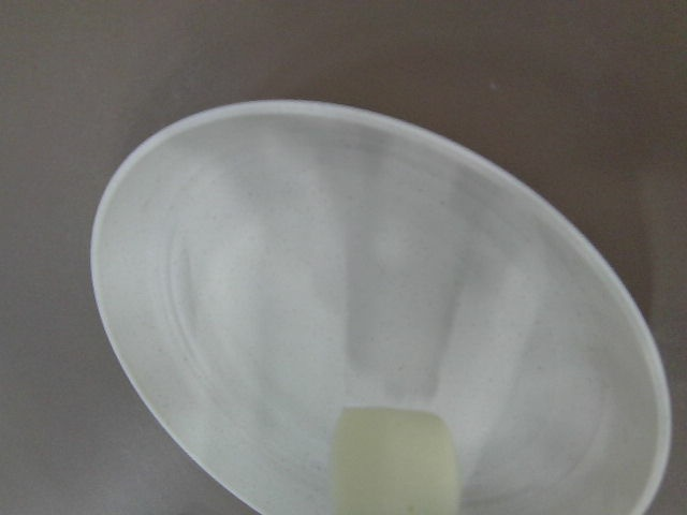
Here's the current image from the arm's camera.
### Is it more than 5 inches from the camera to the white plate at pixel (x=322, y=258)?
yep

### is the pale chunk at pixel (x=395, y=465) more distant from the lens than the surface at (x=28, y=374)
nope

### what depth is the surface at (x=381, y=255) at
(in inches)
It's 6.1 inches away.

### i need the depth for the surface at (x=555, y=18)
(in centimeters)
Depth: 11.2 centimeters.

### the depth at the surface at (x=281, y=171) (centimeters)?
The depth is 15.0 centimeters.

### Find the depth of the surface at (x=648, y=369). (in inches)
4.4 inches or so.

